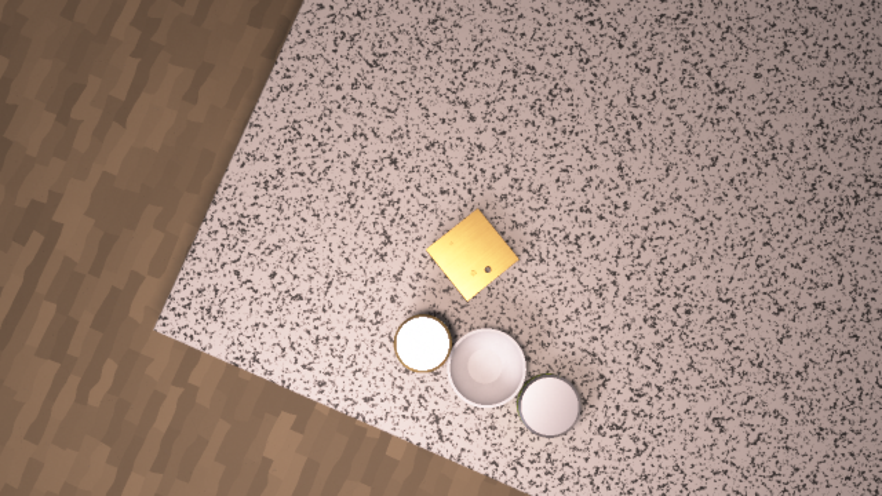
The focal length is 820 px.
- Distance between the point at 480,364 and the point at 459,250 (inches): 6.4
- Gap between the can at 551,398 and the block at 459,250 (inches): 5.4
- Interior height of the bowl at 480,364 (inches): 1.7
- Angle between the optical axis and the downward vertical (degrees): 5
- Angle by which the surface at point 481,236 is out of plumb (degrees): 90
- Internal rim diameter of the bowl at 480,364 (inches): 3.9
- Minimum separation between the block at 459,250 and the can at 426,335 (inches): 1.7
